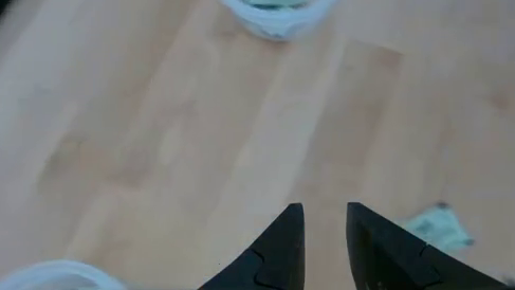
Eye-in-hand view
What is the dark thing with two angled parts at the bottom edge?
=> It is the gripper, with its two fingers apart.
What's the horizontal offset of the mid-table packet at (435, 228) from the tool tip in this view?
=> 9.1 cm to the right
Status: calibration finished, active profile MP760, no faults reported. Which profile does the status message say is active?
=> The active profile is MP760.
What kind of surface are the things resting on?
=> They are on a light wooden surface.
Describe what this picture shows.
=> A blurry view from above shows a dark two-fingered gripper, a small pale green packet-like item, and parts of two white, rounded containers at the edges.
